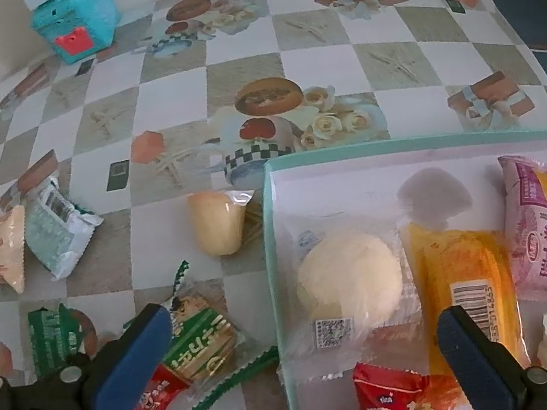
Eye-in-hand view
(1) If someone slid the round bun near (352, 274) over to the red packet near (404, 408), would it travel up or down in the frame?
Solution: down
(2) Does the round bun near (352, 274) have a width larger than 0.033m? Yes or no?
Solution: yes
